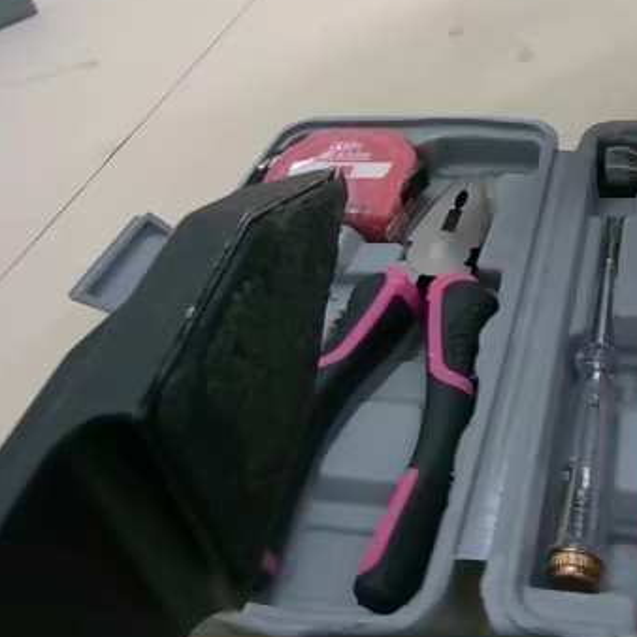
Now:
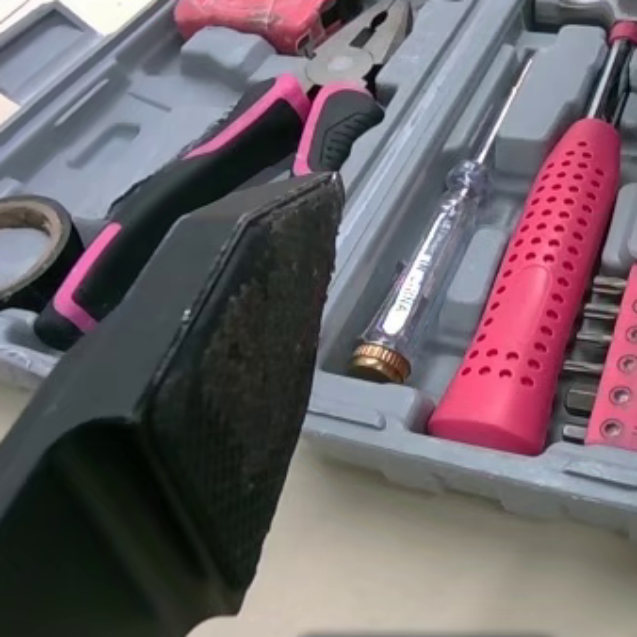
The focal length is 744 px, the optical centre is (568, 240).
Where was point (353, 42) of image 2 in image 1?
[444, 226]
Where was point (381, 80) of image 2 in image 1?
[483, 264]
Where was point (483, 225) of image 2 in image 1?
[623, 407]
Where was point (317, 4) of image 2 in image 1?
[398, 189]
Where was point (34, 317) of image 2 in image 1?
hidden
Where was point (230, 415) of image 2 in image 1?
on the gripper
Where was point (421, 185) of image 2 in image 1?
[562, 377]
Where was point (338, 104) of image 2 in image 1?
[454, 297]
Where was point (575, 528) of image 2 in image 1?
out of view
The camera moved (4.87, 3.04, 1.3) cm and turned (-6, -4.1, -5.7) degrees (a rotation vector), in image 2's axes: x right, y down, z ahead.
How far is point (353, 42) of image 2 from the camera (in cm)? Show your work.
Same point in image 1: (444, 226)
Lens distortion: small
Corrected for the turn = (444, 226) rotated by (6, 4.1, 5.7) degrees = (503, 139)
Parallax in x = 503 - 353 = 150 px
Pixels from centre = 503 - 568 = -65 px
Depth = (focal length · move right - pixels from centre · move ahead) / parallax = (744 · 4.87 - (-65) · 1.3) / 150 = (3623.28 - (-84.5)) / 150 = 3707.78 / 150 = 24.7 cm
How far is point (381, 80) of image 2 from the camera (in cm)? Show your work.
Same point in image 1: (483, 264)
Lens distortion: small
Corrected for the turn = (483, 264) rotated by (6, 4.1, 5.7) degrees = (538, 180)
Parallax in x = 538 - 381 = 157 px
Pixels from centre = 538 - 568 = -30 px
Depth = (focal length · move right - pixels from centre · move ahead) / parallax = (744 · 4.87 - (-30) · 1.3) / 157 = (3623.28 - (-39)) / 157 = 3662.28 / 157 = 23.3 cm
